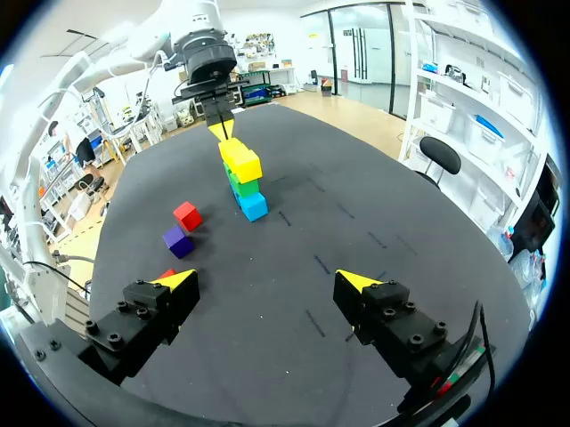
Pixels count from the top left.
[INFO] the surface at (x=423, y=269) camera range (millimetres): 176
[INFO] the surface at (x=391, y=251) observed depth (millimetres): 207
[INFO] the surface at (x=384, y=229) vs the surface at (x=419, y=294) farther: surface at (x=384, y=229)
